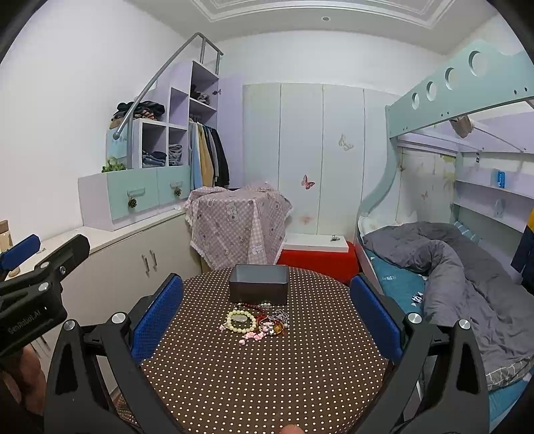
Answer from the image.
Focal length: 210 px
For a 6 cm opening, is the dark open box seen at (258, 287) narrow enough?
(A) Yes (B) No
(B)
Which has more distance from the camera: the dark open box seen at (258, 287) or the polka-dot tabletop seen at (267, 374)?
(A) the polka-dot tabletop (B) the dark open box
(B)
